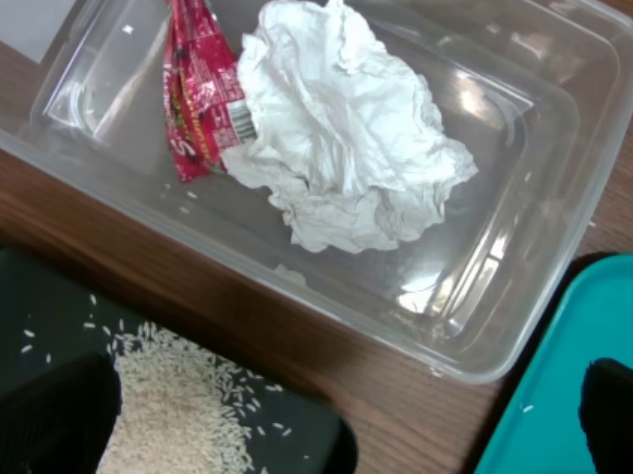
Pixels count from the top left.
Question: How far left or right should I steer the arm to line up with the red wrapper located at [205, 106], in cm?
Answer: 8.9 cm left

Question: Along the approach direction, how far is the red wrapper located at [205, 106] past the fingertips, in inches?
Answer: 8.8 in

